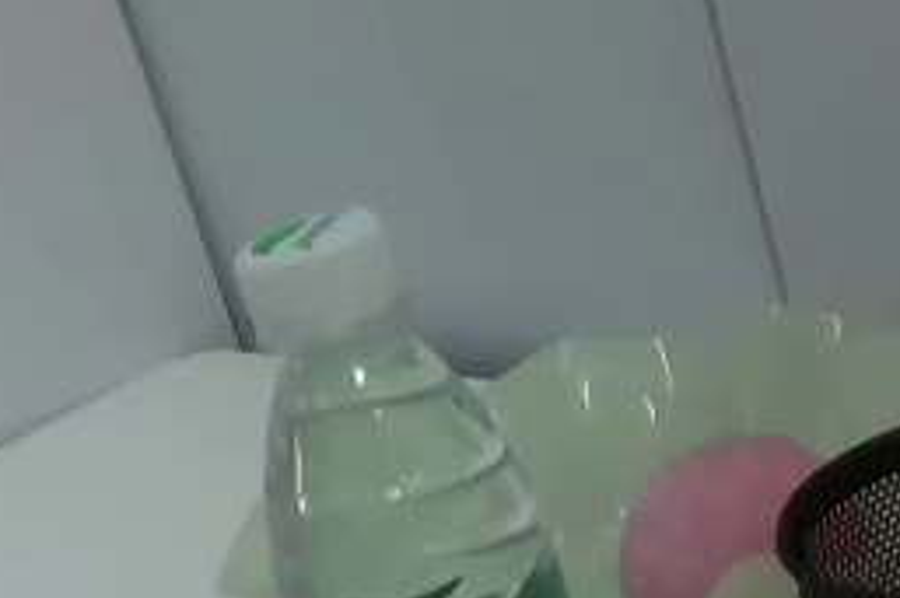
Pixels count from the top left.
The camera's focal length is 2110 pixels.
Prompt: The left gripper takes the bottle @ (418, 575) and the right gripper takes the white cap @ (316, 278), both held across their width. Which gripper is opened further, right arm or left arm?
Response: Left arm.

Prompt: Scanning the photo from top to bottom, do you reach the bottle @ (418, 575) before the white cap @ (316, 278)?
Response: No.

Prompt: Reading the photo row by row from the bottom, which of the bottle @ (418, 575) or the white cap @ (316, 278) would you reach first?
Response: The bottle.

